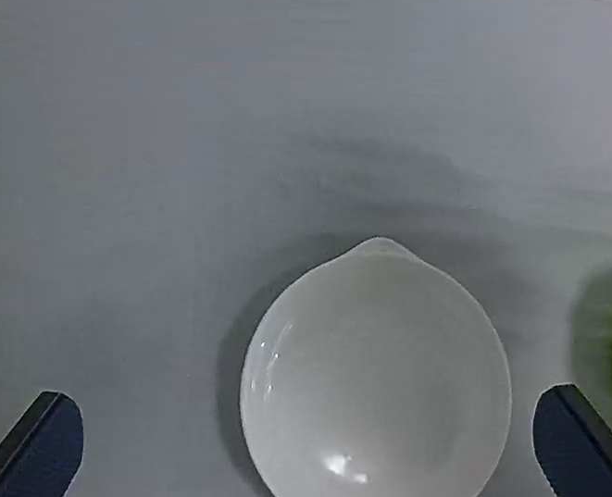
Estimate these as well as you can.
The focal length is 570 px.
Along the camera's depth axis, how much farther is point (322, 30) than point (168, 192) in cm?

5.7

What's the camera depth reading for point (397, 338) in cm?

28.4

I'd like the distance from the camera to point (67, 320). Use cm.

23.9

distance camera point (199, 9)
Use cm.

30.5

For this image, determine the depth of point (269, 62). Use cm.

30.8

